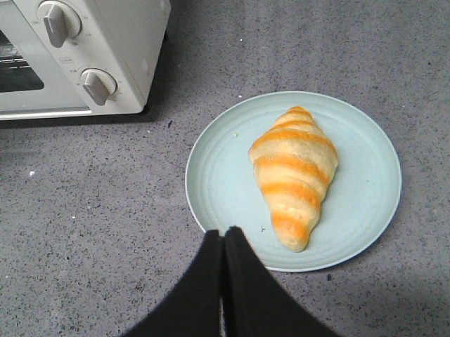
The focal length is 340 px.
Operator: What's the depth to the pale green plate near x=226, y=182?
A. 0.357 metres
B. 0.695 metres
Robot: A. 0.357 metres
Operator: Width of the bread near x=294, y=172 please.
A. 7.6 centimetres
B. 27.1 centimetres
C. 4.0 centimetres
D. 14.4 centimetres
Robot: A. 7.6 centimetres
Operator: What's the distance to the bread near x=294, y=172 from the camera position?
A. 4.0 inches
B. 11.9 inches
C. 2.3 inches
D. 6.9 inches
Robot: B. 11.9 inches
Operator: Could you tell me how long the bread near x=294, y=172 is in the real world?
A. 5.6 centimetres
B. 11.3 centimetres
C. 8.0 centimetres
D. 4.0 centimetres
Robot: B. 11.3 centimetres
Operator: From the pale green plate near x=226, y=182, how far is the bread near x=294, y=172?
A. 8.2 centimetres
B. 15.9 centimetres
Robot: A. 8.2 centimetres
